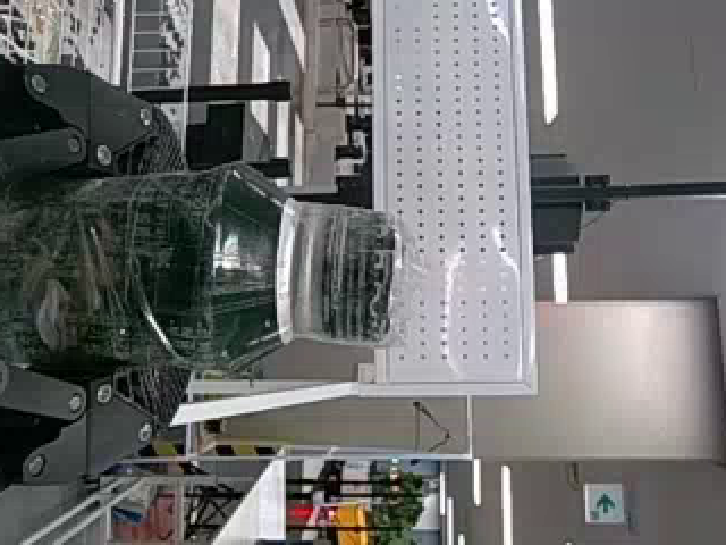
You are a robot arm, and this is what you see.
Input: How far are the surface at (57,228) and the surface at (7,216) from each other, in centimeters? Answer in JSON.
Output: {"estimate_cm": 1.6}
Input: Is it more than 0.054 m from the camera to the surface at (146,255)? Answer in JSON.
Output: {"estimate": true}
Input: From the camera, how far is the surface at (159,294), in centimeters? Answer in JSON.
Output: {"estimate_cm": 12.5}
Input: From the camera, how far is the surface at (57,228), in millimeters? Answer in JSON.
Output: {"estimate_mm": 130}
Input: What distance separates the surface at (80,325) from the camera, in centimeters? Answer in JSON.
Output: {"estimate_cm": 13.2}
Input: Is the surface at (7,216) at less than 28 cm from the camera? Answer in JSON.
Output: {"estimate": true}
